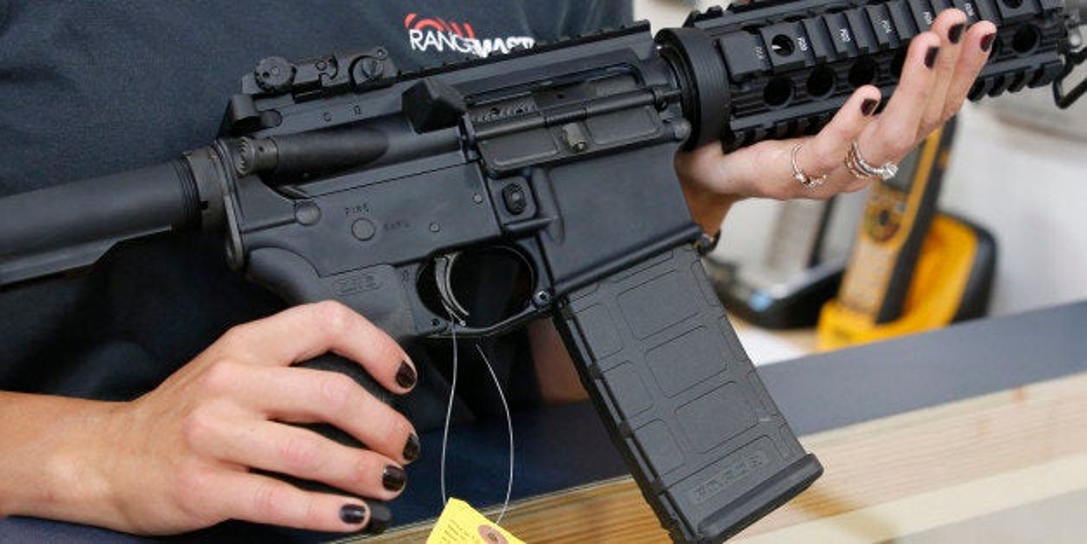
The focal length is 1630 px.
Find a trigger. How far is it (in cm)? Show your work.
Position in the image: (447, 286)
Opposite edges: (442, 255), (459, 323)
Size in pixels = √((459 − 442)² + (323 − 255)²) = 70 px
Physical size ≈ 2.6 cm
Distance = focal length × physical size / size in pixels = 1630 × 2.6 / 70 = 60.5 cm
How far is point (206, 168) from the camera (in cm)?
59.0
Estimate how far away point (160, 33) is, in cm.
64.1
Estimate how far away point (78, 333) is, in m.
0.65
